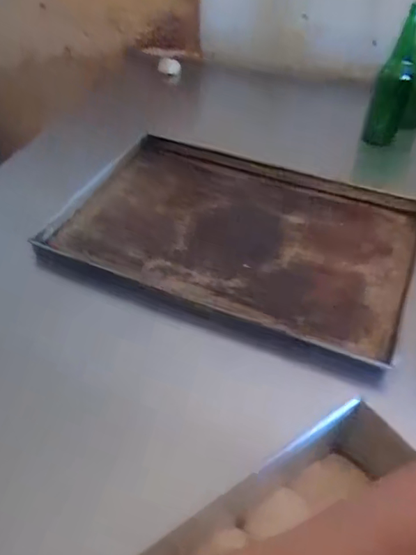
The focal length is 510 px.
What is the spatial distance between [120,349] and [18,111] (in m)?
0.83

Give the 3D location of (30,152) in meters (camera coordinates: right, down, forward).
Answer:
(-0.429, -0.301, 1.216)

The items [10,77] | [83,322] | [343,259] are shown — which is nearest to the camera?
[343,259]

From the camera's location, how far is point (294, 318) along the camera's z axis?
2.577 feet

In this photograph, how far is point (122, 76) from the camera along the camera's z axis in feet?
4.69

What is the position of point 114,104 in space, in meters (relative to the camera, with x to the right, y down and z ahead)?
(-0.286, -0.529, 1.553)

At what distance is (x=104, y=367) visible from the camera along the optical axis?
1.39 m

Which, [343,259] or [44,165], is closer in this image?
[343,259]

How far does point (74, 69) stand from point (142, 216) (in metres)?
0.77

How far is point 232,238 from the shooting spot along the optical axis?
36.33 inches

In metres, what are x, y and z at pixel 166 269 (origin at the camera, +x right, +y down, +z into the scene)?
(-0.067, -0.014, 0.833)

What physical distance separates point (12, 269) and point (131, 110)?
61.9cm

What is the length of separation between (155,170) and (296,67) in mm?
827

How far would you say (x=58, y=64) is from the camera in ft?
4.80

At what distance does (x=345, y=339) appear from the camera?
78.0cm

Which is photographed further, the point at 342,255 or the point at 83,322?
the point at 83,322

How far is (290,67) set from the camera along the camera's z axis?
1605mm

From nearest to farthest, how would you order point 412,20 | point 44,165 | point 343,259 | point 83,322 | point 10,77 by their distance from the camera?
point 343,259
point 412,20
point 44,165
point 83,322
point 10,77

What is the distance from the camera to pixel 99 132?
167.5cm

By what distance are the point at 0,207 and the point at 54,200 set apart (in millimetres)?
129

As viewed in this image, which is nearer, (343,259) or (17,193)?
(343,259)

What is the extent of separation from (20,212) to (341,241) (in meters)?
0.77

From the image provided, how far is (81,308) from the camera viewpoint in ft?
4.41
